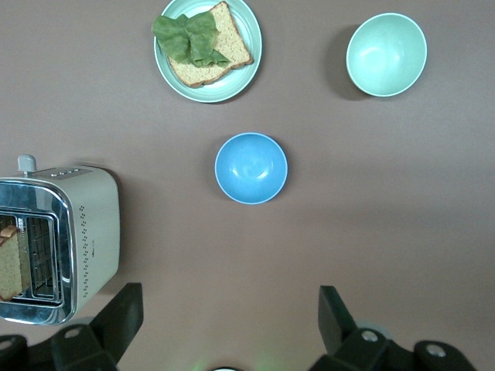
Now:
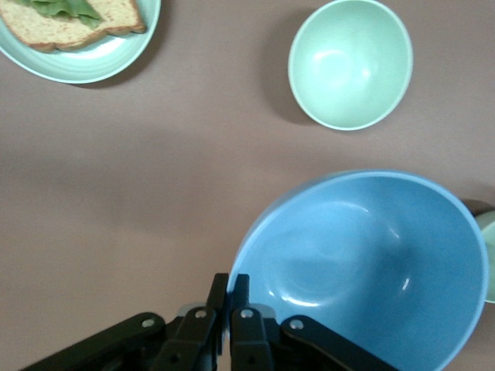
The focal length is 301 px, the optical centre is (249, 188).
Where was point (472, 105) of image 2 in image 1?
[481, 61]
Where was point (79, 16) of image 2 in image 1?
[217, 62]
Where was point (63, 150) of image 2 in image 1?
[209, 145]
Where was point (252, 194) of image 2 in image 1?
[332, 153]
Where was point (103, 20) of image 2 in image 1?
[230, 61]
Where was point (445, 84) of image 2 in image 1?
[456, 52]
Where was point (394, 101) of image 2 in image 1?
[419, 70]
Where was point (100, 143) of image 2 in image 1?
[231, 136]
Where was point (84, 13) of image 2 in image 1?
[220, 60]
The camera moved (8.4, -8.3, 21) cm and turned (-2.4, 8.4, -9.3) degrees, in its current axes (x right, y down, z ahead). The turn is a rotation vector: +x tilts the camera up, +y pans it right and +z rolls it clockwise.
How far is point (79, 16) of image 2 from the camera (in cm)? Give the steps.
In image 1: (217, 62)
Lens distortion: small
Without the rotation = (217, 62) rotated by (2.4, -8.4, 9.3) degrees = (193, 37)
Disparity in x = 193 - 79 = 114 px
Pixels from centre = 193 - 249 = -56 px
Depth = (focal length × move right - pixels from centre × move ahead) / disparity = (301 × 8.4 - (-56) × 21) / 114 = (2528.4 - (-1176)) / 114 = 3704.4 / 114 = 32.5 cm
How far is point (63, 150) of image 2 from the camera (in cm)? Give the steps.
In image 1: (209, 145)
Lens distortion: small
Without the rotation = (209, 145) rotated by (2.4, -8.4, 9.3) degrees = (172, 121)
Disparity in x = 172 - 63 = 109 px
Pixels from centre = 172 - 249 = -77 px
Depth = (focal length × move right - pixels from centre × move ahead) / disparity = (301 × 8.4 - (-77) × 21) / 109 = (2528.4 - (-1617)) / 109 = 4145.4 / 109 = 38.0 cm
